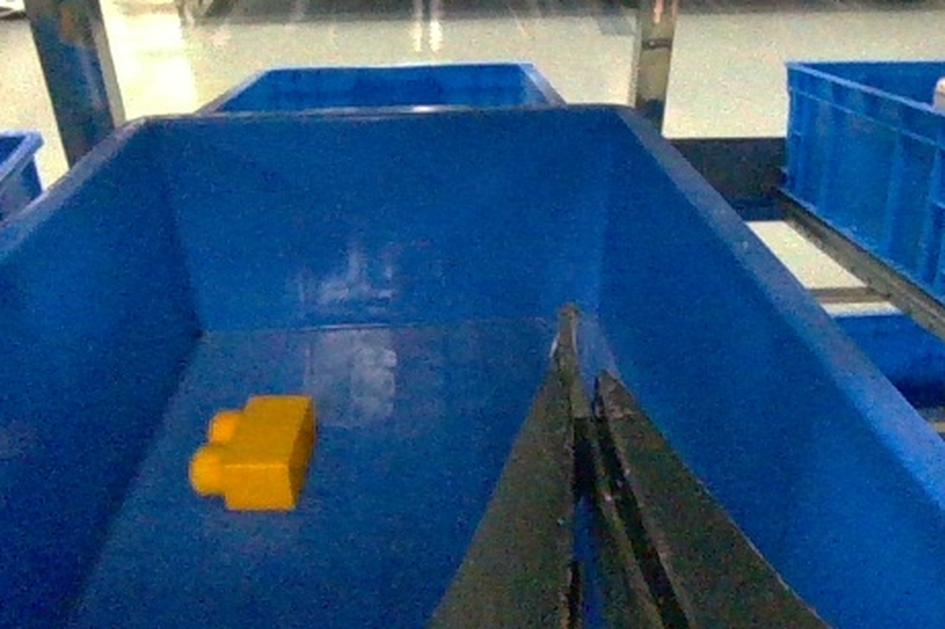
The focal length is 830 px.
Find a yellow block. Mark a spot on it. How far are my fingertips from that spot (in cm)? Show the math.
Where the fingertips would meet: at (576, 407), depth ≈ 10.0 cm
Yellow block: at (253, 451), depth ≈ 45.4 cm
Ahead = object depth - fingertip depth = 45.4 - 10.0 = 35.4 cm
Right of the fingertips ≈ -14.8 cm
Down from the fingertips ≈ 10.5 cm
Straight-line distance = sqrt(ahead^2 + right^2 + down^2) = sqrt(35.4^2 + (-14.8)^2 + 10.5^2) = 39.8 cm
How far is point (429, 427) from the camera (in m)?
0.525
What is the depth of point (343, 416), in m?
0.535
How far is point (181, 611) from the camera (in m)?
0.397
